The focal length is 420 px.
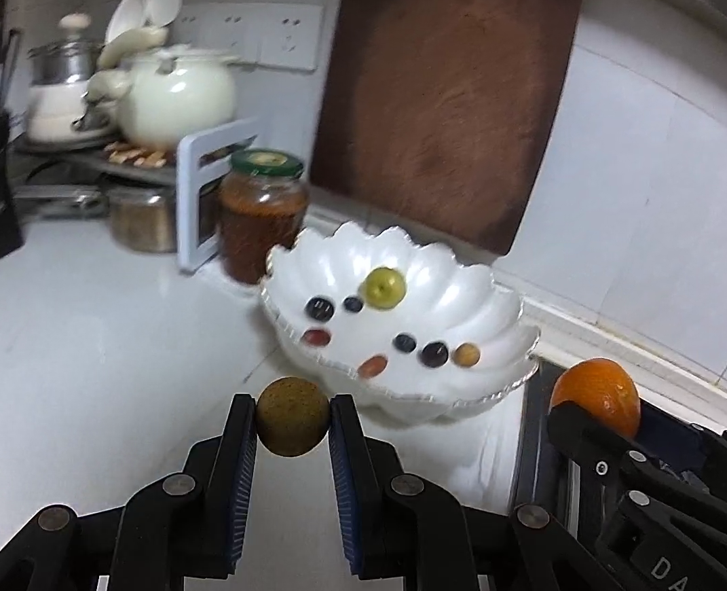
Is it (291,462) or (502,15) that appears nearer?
(291,462)

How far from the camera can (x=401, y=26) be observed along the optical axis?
0.396 metres

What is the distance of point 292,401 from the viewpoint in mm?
110

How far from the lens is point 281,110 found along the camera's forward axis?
52.0cm

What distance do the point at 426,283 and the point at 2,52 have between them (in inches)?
23.06

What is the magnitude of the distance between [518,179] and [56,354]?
1.669ft

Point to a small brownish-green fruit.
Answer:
(292, 416)

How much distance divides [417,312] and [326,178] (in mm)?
201

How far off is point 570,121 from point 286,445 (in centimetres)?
46.1

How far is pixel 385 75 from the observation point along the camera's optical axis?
16.90 inches

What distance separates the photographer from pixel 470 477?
31.9cm

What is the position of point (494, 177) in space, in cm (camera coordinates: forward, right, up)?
(43.8, 14.9, 12.9)

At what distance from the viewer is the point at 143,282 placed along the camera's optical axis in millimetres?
437

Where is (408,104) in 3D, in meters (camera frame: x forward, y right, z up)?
(0.437, 0.057, 0.213)

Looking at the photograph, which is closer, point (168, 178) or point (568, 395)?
point (568, 395)

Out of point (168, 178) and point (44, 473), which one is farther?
point (168, 178)

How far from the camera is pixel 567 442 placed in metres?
0.138

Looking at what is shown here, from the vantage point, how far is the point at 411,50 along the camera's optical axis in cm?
40.6
